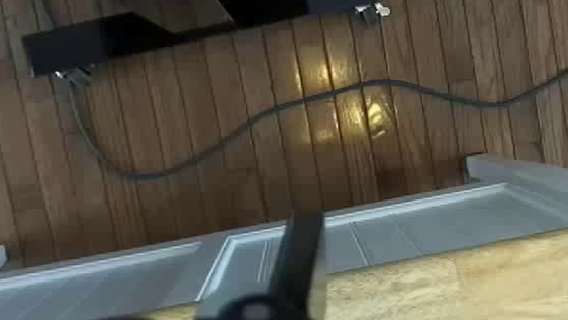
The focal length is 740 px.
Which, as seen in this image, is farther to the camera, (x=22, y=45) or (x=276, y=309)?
(x=22, y=45)

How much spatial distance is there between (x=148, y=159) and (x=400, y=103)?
0.504m

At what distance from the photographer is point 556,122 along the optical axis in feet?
4.605

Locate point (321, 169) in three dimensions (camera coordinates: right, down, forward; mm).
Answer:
(77, 19, 1461)

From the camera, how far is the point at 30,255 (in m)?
1.537

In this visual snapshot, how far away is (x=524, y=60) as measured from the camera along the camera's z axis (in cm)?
139.7

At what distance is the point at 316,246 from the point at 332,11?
1.213 m

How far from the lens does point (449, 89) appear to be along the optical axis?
1.414 metres

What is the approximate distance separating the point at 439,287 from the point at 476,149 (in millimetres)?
911

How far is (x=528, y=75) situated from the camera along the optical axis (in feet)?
4.591

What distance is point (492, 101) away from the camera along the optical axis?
1.410 metres

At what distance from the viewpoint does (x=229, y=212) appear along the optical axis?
1.489 metres

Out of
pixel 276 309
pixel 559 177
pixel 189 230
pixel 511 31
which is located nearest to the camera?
pixel 276 309

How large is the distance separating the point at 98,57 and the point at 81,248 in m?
0.390

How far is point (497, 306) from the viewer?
1.828ft

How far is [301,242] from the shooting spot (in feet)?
0.465

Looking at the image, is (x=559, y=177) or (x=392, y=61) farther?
(x=392, y=61)

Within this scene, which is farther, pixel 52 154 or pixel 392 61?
pixel 52 154

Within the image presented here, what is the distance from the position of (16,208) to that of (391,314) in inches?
44.77

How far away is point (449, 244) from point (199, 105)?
89.1cm

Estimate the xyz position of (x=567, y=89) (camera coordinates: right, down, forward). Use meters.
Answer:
(0.557, -0.138, 1.396)

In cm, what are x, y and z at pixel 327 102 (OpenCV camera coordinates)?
(8.8, -11.2, 144.5)

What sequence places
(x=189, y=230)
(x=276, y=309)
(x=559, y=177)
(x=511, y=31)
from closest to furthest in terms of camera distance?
1. (x=276, y=309)
2. (x=559, y=177)
3. (x=511, y=31)
4. (x=189, y=230)
